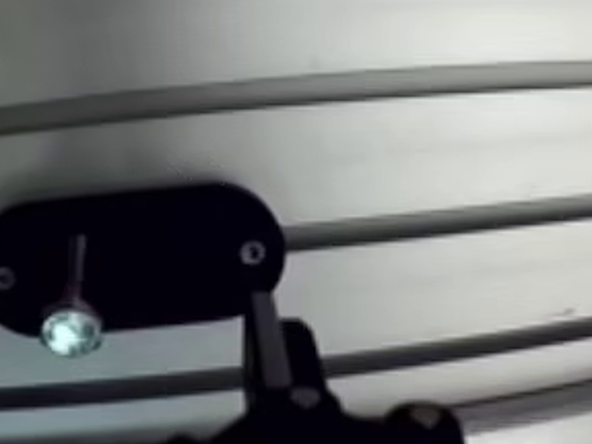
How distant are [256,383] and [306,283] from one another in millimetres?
137

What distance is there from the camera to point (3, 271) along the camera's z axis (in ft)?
0.801

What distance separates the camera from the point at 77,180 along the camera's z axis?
0.252m

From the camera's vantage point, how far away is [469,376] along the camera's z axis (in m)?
0.297

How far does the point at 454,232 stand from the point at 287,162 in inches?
2.64

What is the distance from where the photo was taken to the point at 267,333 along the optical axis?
14.8 cm

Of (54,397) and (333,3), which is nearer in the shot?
(333,3)

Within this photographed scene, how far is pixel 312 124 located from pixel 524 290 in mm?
104

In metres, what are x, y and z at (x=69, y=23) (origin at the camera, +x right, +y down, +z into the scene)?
(-0.071, -0.063, 0.238)

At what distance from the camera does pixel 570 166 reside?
0.281 metres

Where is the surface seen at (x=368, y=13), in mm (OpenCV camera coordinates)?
(25, -68, 253)

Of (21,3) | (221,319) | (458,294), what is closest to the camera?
(21,3)

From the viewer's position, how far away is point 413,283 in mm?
282

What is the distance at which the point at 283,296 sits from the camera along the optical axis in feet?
0.902

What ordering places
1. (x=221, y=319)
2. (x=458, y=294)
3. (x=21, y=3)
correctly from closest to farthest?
(x=21, y=3) → (x=221, y=319) → (x=458, y=294)

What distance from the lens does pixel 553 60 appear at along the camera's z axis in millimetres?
268

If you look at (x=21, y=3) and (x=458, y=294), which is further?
(x=458, y=294)

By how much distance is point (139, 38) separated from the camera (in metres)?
0.243

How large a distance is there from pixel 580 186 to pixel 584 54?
4.9 cm

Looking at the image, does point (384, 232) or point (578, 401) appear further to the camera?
point (578, 401)

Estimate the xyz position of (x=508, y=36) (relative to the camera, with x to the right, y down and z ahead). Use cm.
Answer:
(7.5, -6.4, 26.3)

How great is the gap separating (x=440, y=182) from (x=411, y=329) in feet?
0.179

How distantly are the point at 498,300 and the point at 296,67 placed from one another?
115 millimetres
